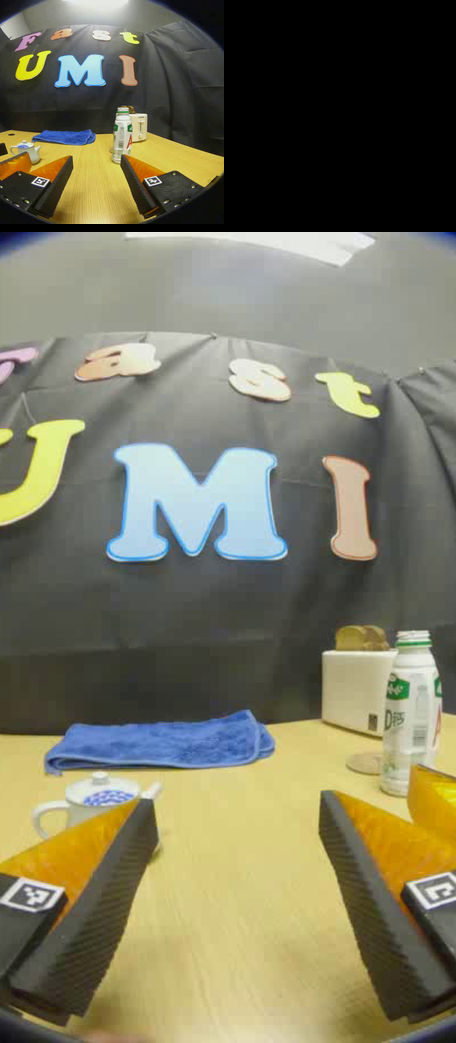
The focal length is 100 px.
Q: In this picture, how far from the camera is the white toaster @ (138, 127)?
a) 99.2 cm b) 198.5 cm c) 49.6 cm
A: c
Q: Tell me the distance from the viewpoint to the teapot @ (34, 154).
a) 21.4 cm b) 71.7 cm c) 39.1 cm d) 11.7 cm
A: a
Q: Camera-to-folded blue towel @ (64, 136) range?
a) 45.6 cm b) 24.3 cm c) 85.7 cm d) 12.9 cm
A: a
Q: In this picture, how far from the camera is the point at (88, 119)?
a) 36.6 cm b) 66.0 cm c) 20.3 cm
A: b
